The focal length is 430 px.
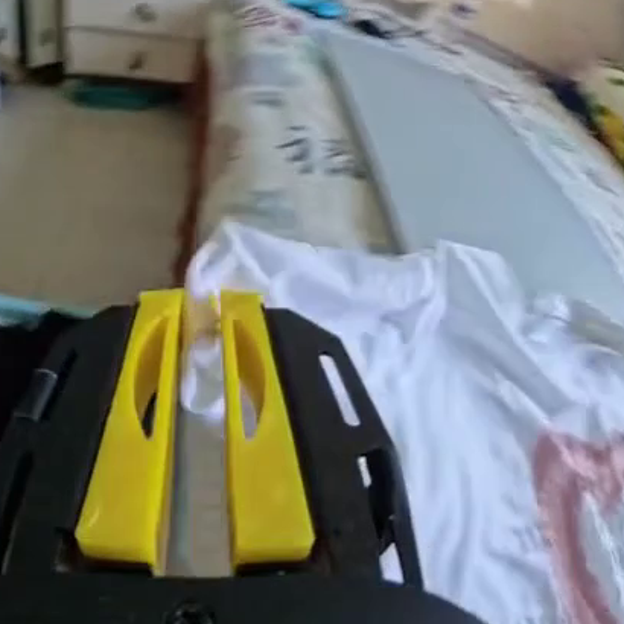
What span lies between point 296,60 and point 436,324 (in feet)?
2.485

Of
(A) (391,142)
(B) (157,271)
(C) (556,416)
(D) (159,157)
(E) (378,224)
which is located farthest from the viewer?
(D) (159,157)

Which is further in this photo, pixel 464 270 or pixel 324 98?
pixel 324 98

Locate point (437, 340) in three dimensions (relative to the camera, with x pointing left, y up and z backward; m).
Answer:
(-0.124, -0.028, -0.419)

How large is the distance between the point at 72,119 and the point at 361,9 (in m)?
1.179

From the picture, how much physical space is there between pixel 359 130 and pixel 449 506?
59.1 centimetres

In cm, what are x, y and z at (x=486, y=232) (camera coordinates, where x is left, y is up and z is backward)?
(-26.3, 11.2, -61.7)

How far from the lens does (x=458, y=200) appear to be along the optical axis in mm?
651

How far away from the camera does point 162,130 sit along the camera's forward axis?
1.459 m

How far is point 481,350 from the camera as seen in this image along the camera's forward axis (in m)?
0.432

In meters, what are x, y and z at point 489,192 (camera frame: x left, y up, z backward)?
(-0.319, 0.200, -0.720)

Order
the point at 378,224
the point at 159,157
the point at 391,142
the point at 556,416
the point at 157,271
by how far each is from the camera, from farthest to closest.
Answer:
the point at 159,157, the point at 157,271, the point at 391,142, the point at 378,224, the point at 556,416

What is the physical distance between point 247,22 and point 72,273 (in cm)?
84.5

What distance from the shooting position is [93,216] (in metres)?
1.103

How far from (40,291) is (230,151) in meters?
0.646

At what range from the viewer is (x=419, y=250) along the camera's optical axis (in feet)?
1.699

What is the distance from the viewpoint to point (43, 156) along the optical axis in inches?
46.28

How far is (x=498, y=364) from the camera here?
0.431m

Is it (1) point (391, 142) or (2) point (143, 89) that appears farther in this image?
(2) point (143, 89)

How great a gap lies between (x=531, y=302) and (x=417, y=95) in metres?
0.653

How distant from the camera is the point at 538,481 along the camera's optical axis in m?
0.360

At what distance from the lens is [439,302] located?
44.0 centimetres

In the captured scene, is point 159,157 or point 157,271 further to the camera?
point 159,157
